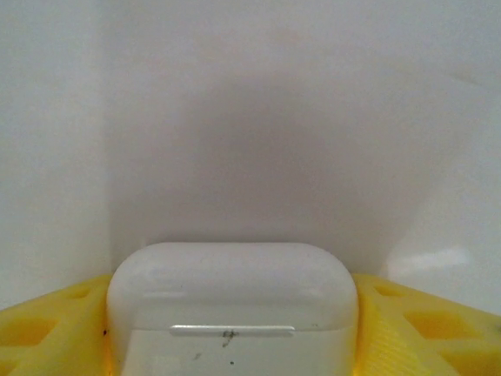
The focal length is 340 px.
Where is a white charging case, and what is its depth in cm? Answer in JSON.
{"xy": [197, 308], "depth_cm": 7.2}
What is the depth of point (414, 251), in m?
0.092
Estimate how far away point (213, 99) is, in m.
0.087
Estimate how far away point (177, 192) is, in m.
0.091
